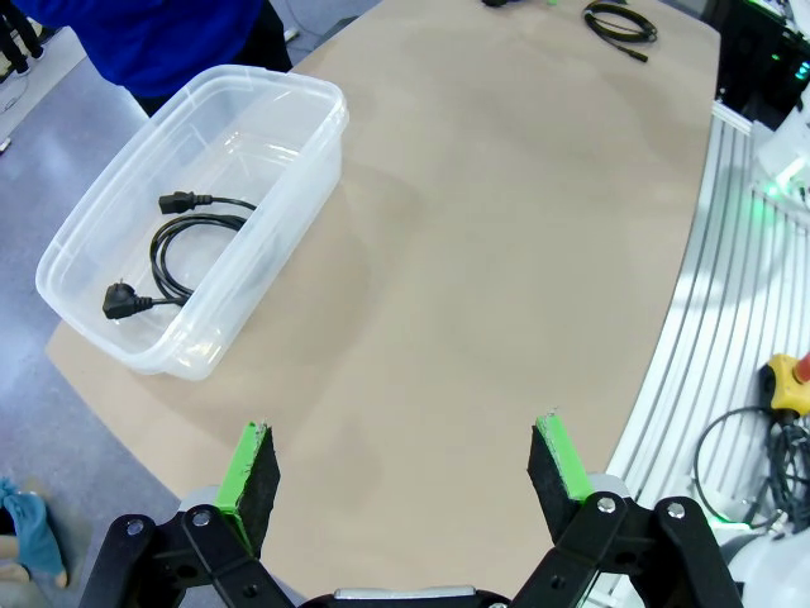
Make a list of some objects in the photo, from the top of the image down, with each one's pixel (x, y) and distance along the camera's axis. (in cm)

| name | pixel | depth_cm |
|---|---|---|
| black power cable | [646, 32] | 63.5 |
| clear plastic bin | [268, 139] | 51.6 |
| black power cable | [120, 300] | 40.6 |

